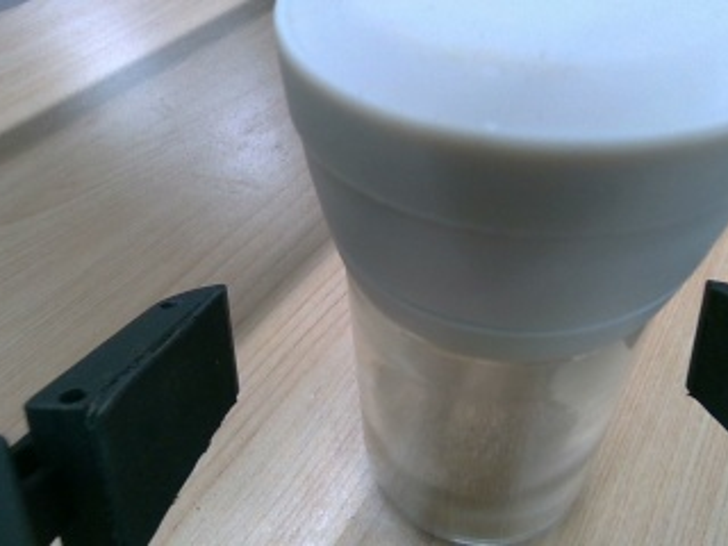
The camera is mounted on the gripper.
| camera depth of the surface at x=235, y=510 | 16.4 centimeters. |
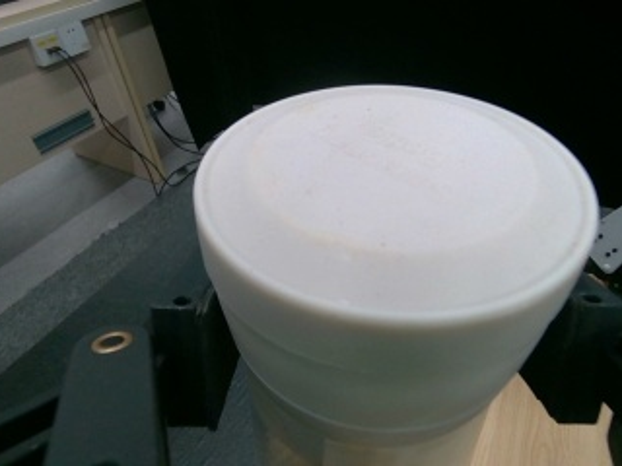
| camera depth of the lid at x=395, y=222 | 6.2 centimeters. |
